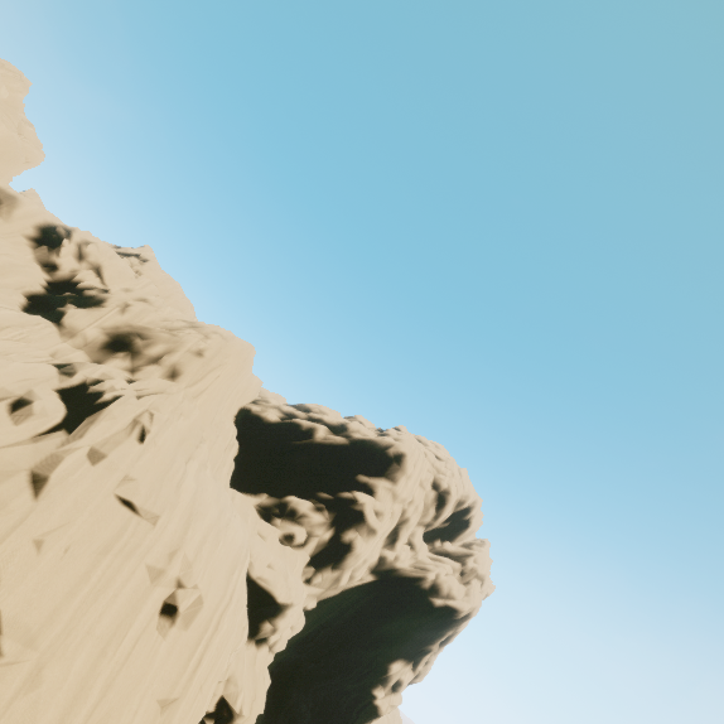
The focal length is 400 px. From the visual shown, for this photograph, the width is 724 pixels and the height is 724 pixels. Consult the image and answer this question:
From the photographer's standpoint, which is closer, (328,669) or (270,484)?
(270,484)

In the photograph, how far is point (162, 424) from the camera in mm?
18010

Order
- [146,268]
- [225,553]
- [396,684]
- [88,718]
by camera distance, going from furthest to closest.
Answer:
1. [146,268]
2. [396,684]
3. [225,553]
4. [88,718]

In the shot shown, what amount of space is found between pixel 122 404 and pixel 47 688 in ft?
32.2

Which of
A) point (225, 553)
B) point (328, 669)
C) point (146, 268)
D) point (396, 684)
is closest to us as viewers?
point (225, 553)

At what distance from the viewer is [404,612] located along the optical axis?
3544 cm

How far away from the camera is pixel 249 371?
3376 centimetres

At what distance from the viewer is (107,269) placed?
31.8 meters

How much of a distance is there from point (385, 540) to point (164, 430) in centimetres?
2384

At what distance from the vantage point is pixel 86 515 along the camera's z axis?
1329 cm

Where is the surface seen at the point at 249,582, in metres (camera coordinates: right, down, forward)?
(-6.35, 12.38, 22.39)

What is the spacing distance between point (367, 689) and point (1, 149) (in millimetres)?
53453

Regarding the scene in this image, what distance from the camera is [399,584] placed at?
34.8 m

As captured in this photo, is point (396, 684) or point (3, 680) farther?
point (396, 684)

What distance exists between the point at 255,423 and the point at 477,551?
25550 mm

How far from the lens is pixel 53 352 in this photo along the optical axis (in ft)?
68.3

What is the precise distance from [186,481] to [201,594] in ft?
15.1

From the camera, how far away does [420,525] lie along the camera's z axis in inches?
1501

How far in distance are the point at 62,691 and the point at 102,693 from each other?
1.21 m

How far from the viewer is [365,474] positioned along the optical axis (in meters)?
33.2

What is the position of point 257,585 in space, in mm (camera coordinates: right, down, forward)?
(-5833, 12549, 22306)

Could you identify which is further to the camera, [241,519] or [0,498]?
[241,519]

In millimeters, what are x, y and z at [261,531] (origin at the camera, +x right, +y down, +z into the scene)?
(-6436, 10898, 25599)
